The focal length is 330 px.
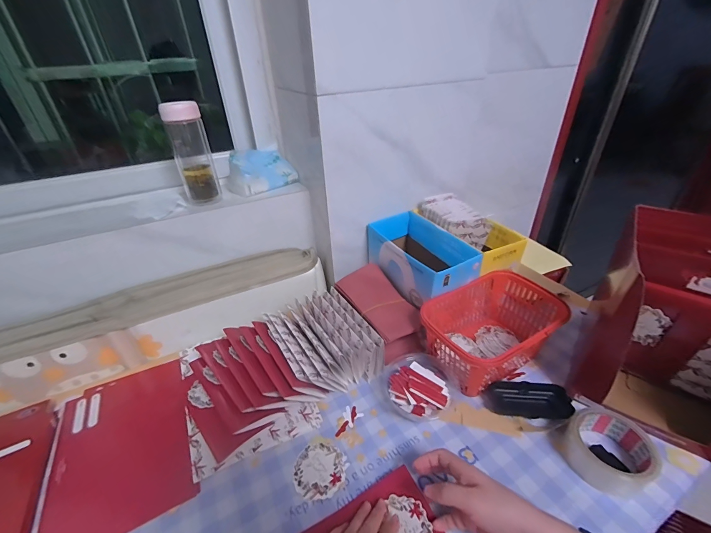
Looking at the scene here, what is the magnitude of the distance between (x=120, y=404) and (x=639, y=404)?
82.6cm

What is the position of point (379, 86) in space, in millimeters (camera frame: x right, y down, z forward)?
(41, -315, 572)

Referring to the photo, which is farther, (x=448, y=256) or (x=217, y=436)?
(x=448, y=256)

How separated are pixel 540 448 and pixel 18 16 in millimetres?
1254

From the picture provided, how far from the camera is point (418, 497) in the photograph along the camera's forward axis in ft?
1.270

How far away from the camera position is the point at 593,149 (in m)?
1.258

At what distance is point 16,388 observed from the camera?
0.531m

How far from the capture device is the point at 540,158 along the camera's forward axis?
1.032m

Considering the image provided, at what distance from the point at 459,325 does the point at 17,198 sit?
36.33 inches

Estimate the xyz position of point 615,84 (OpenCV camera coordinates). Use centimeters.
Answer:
(89.1, -62.6, 111.8)

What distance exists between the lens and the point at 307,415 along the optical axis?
50.3 centimetres

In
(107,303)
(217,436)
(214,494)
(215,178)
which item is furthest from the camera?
(215,178)

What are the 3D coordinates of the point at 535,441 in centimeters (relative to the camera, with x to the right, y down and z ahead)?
(25.1, 24.3, 45.4)

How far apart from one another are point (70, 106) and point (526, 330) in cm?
113.2

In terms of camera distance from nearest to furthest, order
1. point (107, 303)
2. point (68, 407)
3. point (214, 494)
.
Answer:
point (214, 494) < point (68, 407) < point (107, 303)

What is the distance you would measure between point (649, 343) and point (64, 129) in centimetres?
126.2

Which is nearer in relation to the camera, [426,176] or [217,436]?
[217,436]

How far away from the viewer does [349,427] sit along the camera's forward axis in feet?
1.597

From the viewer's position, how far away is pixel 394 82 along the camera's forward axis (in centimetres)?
57.8

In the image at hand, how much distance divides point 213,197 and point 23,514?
52.9 cm

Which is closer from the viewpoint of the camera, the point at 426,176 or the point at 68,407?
the point at 68,407

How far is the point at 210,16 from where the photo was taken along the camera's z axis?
0.655 meters

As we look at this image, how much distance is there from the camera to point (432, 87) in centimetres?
61.3
